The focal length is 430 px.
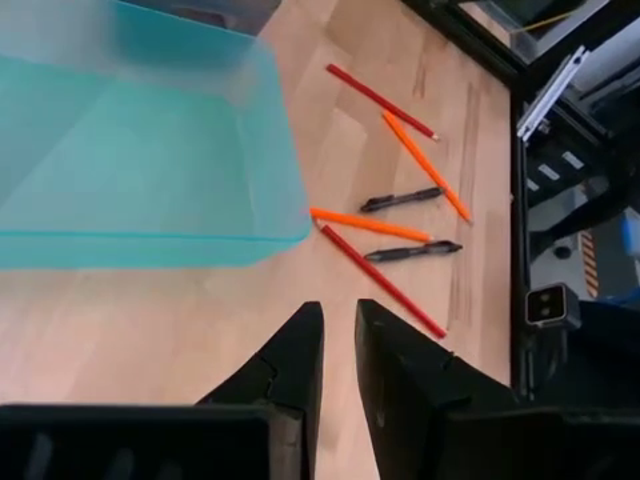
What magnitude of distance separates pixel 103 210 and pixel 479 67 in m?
0.650

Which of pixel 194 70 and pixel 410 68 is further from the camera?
pixel 410 68

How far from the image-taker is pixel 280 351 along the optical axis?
75 millimetres

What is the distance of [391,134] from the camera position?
0.523 m

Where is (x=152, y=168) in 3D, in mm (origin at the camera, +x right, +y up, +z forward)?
(-134, 57, 336)

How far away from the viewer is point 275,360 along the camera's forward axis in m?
0.071

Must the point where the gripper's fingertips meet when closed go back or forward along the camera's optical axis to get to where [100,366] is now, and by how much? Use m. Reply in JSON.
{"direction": "forward", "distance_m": 0.153}

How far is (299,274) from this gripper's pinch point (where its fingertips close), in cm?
26.3

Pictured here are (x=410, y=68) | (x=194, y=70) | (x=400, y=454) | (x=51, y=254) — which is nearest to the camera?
(x=400, y=454)

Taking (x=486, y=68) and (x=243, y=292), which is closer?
(x=243, y=292)

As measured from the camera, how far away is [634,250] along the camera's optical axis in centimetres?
98.1

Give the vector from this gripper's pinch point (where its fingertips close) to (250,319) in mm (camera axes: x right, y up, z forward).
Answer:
(-57, -41, 220)

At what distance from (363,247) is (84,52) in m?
0.290

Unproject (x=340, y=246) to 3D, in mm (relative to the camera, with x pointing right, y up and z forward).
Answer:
(18, -6, 406)

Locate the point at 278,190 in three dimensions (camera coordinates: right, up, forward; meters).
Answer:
(-0.034, 0.040, 0.346)

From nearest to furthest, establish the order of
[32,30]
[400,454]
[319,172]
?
1. [400,454]
2. [32,30]
3. [319,172]

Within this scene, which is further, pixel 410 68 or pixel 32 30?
pixel 410 68

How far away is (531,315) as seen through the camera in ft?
1.596

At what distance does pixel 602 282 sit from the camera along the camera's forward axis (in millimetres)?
2306

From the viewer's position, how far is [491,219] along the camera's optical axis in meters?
0.566

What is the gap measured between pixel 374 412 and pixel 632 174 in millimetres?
935

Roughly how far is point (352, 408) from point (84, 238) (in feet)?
0.786

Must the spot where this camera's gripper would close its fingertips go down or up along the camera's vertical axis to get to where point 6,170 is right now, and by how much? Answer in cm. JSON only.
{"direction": "up", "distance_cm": 6.8}

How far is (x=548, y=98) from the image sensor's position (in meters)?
0.698

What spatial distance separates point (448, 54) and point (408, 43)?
3.53 inches

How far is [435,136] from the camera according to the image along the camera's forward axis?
1.861ft

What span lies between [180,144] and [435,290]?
28.8 centimetres
